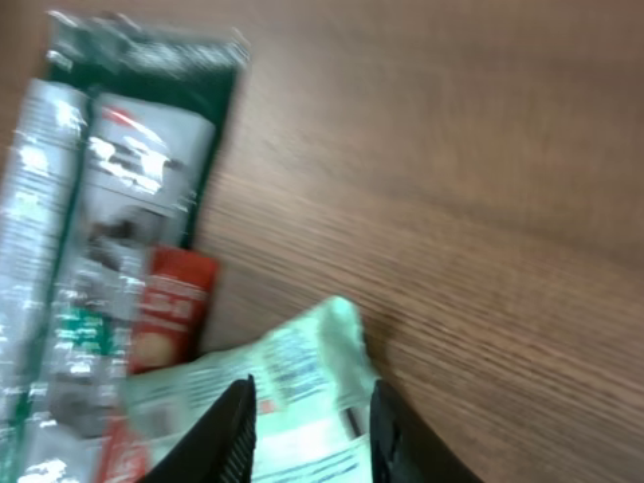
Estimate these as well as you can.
If I'm looking through this camera, how far away is the spot at pixel x=523, y=128 (millimetres)? Answer: 169mm from the camera.
Estimate the distance from the camera to the spot at pixel x=321, y=262. (Unit: millimetres) Answer: Roughly 197mm.
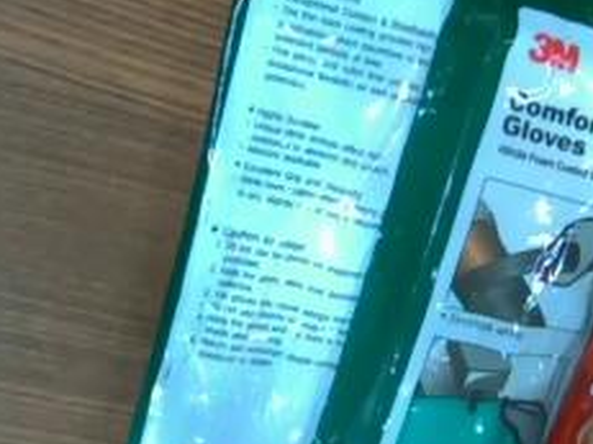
If I'm looking through this camera, how far away is the spot at pixel x=19, y=296 (millimetres)? Answer: 234mm from the camera.
Estimate the distance from the camera to the spot at pixel x=147, y=355. (Unit: millimetres) Answer: Roughly 246mm.
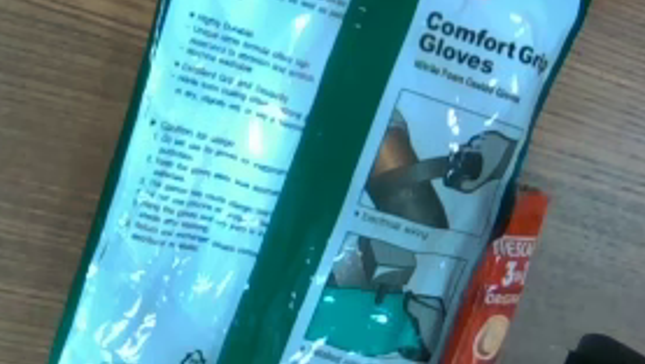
If I'm looking through this camera, how far away is the spot at pixel x=608, y=162 (millimetres)? Answer: 291mm from the camera.
Estimate the distance from the camera to the spot at pixel x=91, y=241. (Unit: millimetres) Answer: Roughly 228mm.
